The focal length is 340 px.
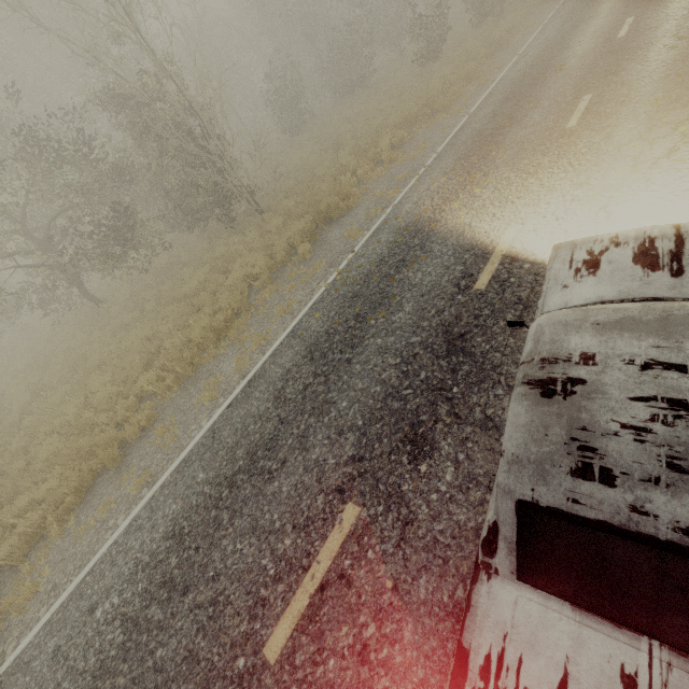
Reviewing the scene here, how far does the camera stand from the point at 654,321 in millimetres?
2090

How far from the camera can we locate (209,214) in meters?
15.7

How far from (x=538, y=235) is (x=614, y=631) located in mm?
5067

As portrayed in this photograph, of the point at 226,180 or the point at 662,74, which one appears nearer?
the point at 662,74

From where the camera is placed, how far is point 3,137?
16.1m

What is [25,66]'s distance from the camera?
21.8m

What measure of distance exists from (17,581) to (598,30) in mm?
19418

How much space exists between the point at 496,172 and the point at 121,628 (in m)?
9.75

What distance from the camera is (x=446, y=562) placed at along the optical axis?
2.99m

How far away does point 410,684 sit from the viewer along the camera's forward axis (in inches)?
101

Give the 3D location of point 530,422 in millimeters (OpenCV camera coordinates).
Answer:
(1103, 464, 2047)

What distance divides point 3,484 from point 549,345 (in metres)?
11.7

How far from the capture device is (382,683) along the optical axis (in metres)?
2.65

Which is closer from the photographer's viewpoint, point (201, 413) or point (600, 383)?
point (600, 383)

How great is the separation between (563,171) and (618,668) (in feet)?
23.0

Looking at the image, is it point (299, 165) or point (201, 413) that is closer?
point (201, 413)

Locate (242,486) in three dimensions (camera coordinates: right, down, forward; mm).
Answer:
(-1396, 1942, 4727)

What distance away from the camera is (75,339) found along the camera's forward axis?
14711 mm

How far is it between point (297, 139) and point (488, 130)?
17.2 meters

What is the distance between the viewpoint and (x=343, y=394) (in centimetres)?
498

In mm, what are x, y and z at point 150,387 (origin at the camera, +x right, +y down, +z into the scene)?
(-4440, 972, 7871)

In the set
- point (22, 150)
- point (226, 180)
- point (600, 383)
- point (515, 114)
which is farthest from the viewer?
point (226, 180)

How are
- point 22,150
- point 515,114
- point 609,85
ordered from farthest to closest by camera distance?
point 22,150
point 515,114
point 609,85
